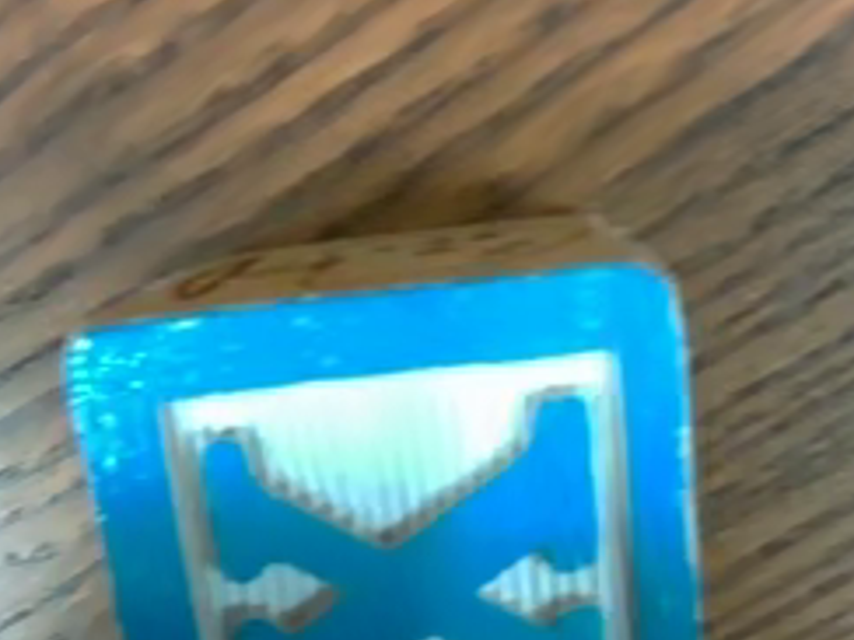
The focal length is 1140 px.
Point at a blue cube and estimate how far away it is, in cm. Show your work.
Position in the image: (386, 550)
Endpoints: (110, 569), (691, 500)
Apparent span = sqrt((691 - 110)**2 + (569 - 500)**2) = 585 px
Real span ~ 2.9 cm
Depth = focal length * real span / apparent span = 1140 * 2.9 / 585 = 5.7 cm
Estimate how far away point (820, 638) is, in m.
0.09
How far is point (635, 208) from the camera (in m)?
0.08
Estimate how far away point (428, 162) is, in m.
0.08
